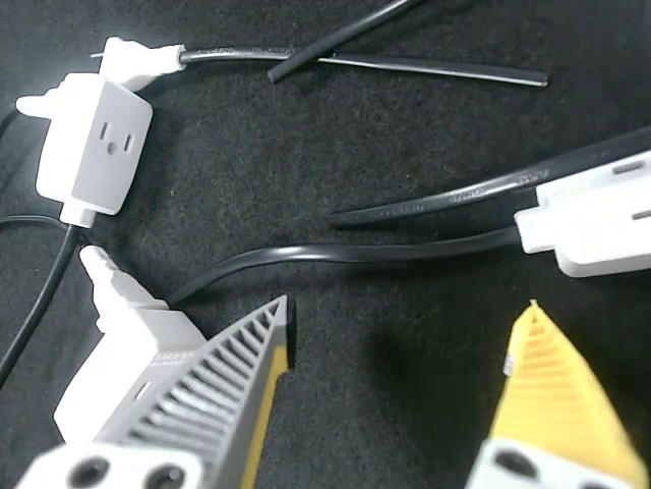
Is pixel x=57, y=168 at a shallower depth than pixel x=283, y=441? No
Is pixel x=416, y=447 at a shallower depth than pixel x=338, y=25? Yes
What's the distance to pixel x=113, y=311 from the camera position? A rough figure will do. Around 6 inches
